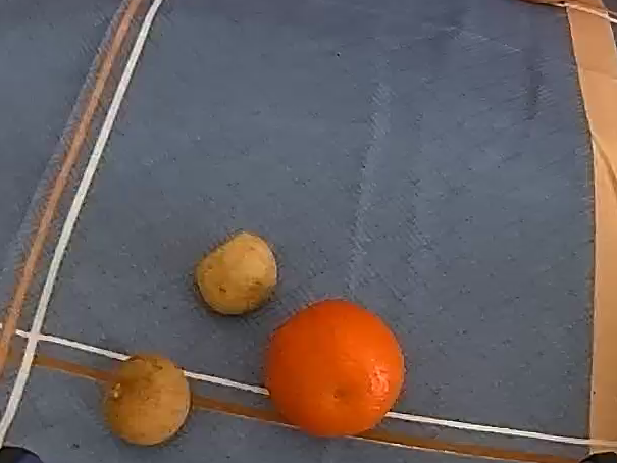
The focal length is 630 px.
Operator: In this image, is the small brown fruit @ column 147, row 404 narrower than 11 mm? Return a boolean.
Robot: false
